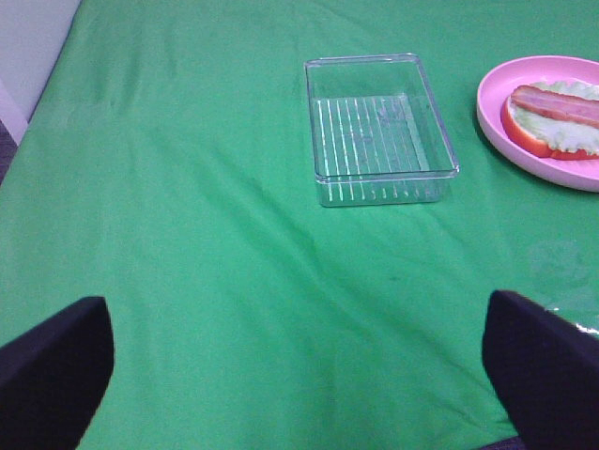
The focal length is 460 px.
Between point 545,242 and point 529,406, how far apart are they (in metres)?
0.37

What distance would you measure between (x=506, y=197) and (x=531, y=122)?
0.10 m

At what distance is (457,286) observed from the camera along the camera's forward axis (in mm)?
407

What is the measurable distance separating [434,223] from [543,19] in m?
0.43

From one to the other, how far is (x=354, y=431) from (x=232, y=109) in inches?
14.88

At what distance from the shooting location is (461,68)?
598mm

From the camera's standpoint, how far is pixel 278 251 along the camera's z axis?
0.43 m

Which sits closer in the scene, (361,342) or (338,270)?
(361,342)

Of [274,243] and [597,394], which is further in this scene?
[274,243]

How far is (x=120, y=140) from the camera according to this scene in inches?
20.65

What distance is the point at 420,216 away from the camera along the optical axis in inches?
17.84

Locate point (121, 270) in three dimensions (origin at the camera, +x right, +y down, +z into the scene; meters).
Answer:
(-0.160, 0.040, 0.421)

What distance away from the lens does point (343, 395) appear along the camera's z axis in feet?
1.16

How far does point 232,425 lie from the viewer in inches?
13.48

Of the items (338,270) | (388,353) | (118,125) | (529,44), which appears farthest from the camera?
(529,44)

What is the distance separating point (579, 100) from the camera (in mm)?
504

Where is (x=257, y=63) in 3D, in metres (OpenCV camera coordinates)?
(-0.056, -0.216, 0.612)

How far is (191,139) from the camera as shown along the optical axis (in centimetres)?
52.4

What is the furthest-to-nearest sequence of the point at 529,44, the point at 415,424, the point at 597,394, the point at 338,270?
the point at 529,44 → the point at 338,270 → the point at 415,424 → the point at 597,394

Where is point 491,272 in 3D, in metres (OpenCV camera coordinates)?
(0.169, 0.042, 0.414)

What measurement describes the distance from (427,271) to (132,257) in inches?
10.52

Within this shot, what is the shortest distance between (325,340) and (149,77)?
0.42 metres

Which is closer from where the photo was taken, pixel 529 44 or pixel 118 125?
pixel 118 125
